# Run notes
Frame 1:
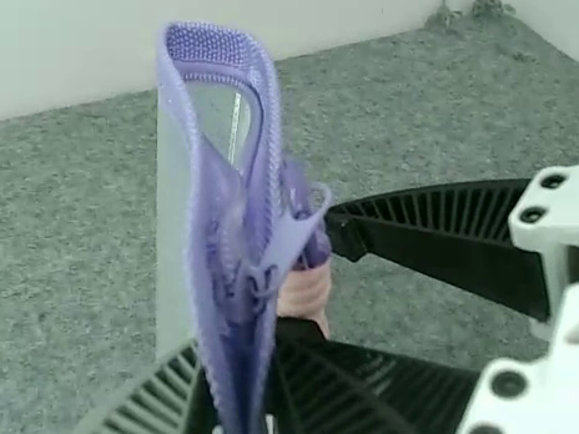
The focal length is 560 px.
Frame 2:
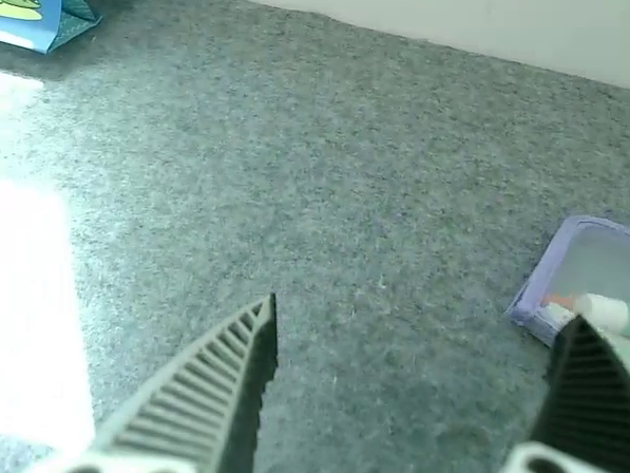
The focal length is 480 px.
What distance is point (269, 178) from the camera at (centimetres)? 34.4
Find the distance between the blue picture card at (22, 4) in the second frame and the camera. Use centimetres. 36.6
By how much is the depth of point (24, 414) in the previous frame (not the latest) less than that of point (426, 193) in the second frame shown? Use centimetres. 6.2
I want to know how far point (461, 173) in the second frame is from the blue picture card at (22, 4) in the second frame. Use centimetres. 36.4
